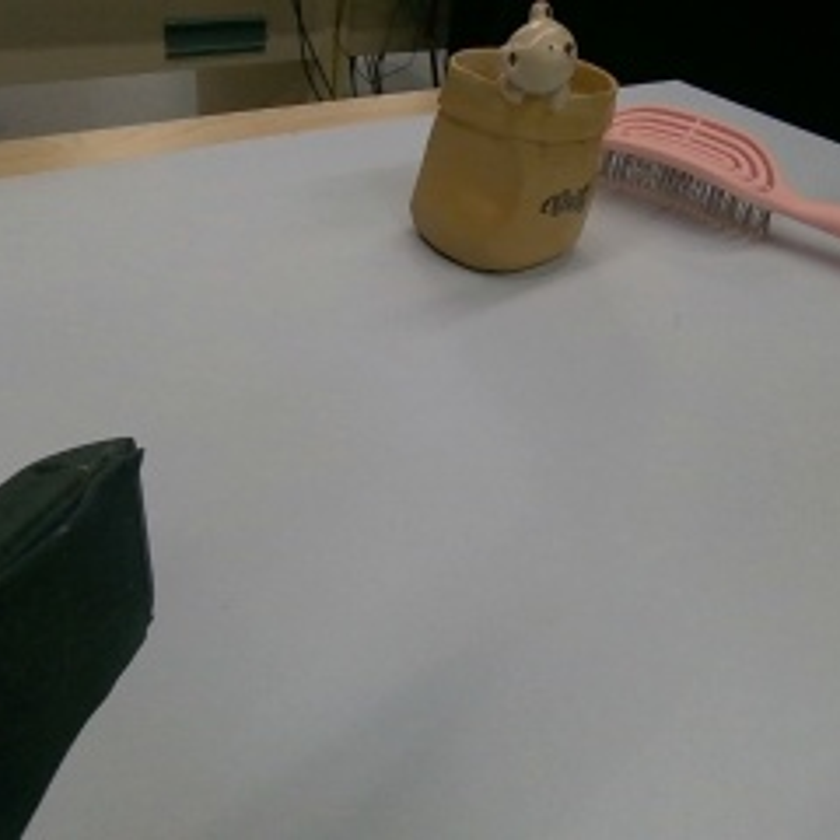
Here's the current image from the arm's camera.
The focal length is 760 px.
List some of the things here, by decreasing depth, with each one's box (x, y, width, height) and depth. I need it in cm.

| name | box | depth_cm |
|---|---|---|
| yellow fabric pouch | [410, 49, 206, 224] | 31.3 |
| small beige plush toy | [500, 0, 78, 112] | 27.7 |

